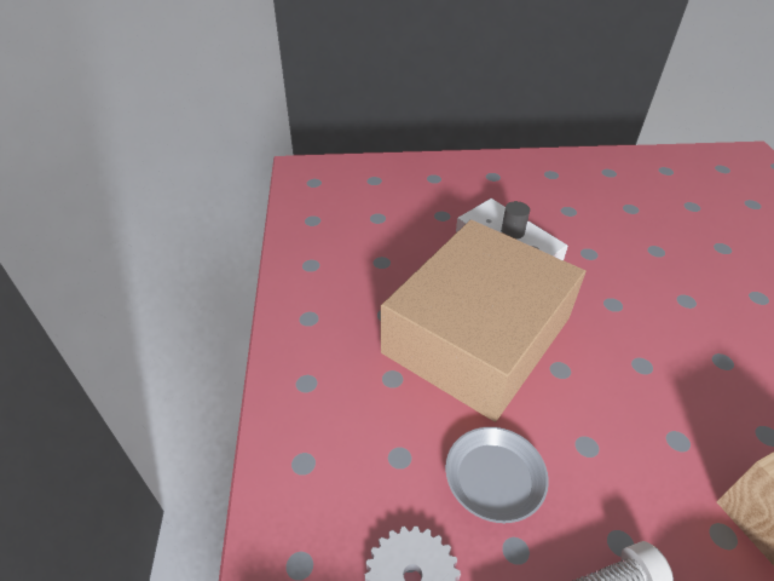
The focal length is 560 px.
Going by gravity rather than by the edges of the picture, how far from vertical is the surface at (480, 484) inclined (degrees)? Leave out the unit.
90
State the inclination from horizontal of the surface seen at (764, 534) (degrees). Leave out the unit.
90
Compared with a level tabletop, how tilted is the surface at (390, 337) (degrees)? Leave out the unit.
90
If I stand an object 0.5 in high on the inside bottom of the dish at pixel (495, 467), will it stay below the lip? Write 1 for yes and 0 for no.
0
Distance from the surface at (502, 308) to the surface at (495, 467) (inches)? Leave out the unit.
3.9
